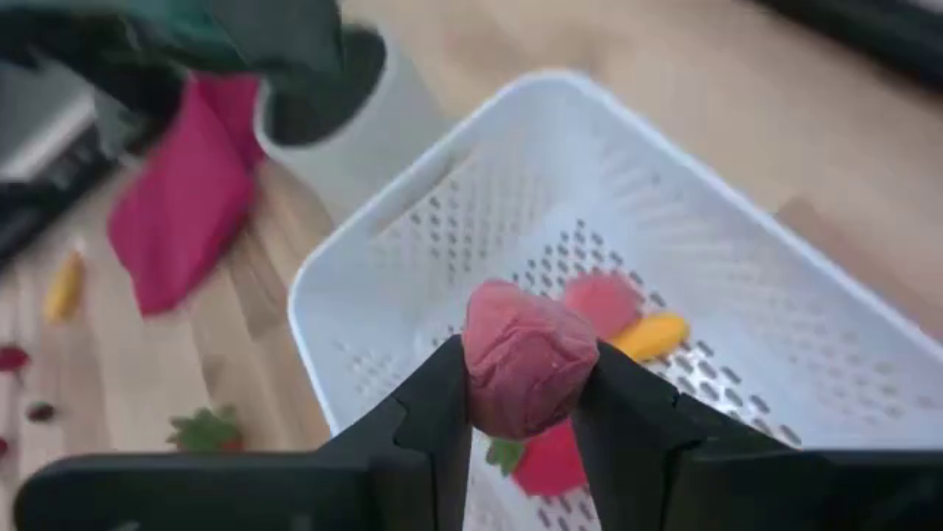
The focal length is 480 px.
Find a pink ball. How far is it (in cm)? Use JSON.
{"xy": [529, 359], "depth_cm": 8.5}
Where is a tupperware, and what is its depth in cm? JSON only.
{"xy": [442, 221], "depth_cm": 22.2}
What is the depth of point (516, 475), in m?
0.188
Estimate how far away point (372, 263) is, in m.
0.216
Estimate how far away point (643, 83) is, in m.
0.273
